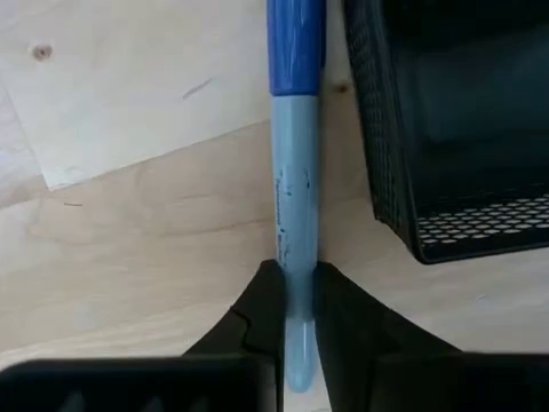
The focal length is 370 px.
Query: what depth is the surface at column 192, row 163 at
Tell me briefly.
Result: Roughly 10.6 cm from the viewpoint.
Query: Distance of the surface at column 454, row 337 from the lens? Tell me briefly.
Result: Roughly 11.3 cm.
Query: What's the camera depth reading for the surface at column 261, row 160? Tell me briefly.
Result: Its depth is about 10.5 cm.
Query: If you measured straight from the surface at column 141, row 197 to the surface at column 547, row 288 with a ruler, what would you get? Tell me briefly.
Result: About 12.1 cm.
Query: If I drew a straight line from the surface at column 66, row 29 to the surface at column 192, row 163, how long would it be? Tell me briefly.
Result: Just about 5.1 cm.
Query: Can you tell how far the surface at column 547, row 288 is from the camera? Tell me briefly.
Result: 10.9 cm from the camera.
Query: Distance of the surface at column 66, row 29 from the lens? Tell me briefly.
Result: 10.0 cm or so.
